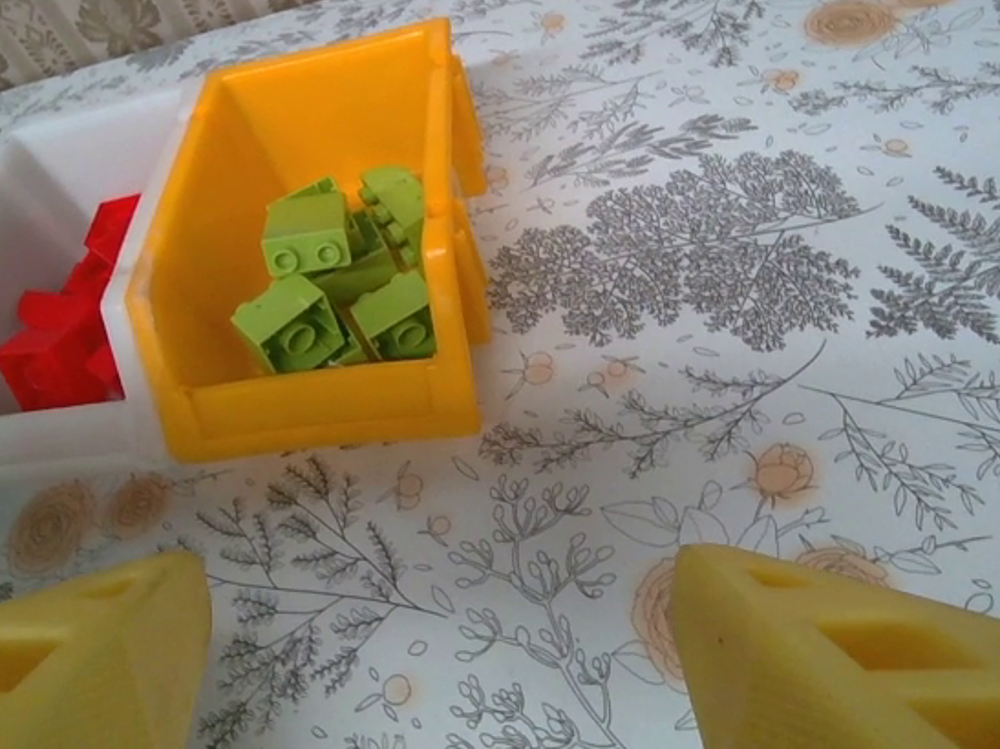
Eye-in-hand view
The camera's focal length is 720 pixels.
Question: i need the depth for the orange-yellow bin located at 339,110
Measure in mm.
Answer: about 340mm

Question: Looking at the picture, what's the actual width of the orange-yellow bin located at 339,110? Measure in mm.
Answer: about 123mm

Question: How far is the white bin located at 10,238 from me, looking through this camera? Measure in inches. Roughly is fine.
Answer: about 14in

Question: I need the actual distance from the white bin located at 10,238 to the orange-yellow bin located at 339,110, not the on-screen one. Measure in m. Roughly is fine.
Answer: about 0.17m

